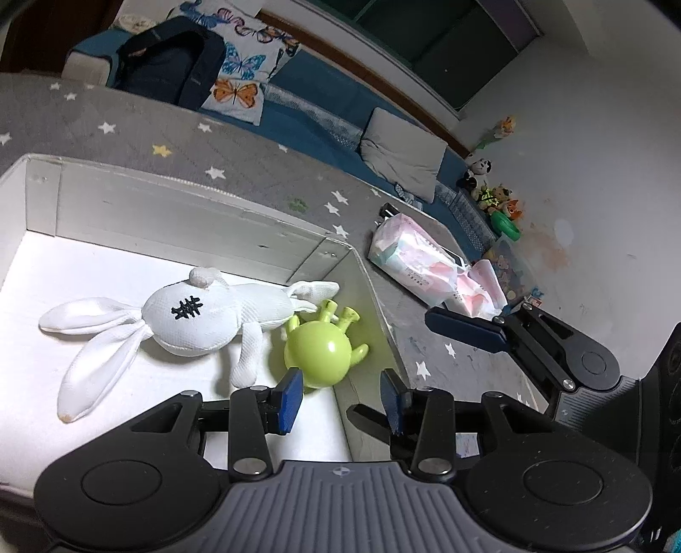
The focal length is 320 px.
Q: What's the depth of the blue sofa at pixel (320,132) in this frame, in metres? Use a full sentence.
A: In camera coordinates, the blue sofa at pixel (320,132) has a depth of 1.563 metres.
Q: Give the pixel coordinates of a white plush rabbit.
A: (187,319)
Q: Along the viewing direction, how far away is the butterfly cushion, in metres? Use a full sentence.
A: The scene depth at the butterfly cushion is 1.057 metres.
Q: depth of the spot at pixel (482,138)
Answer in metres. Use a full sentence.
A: The spot at pixel (482,138) lies at roughly 2.333 metres from the camera.
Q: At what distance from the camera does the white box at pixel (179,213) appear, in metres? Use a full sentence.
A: The white box at pixel (179,213) sits 0.194 metres from the camera.
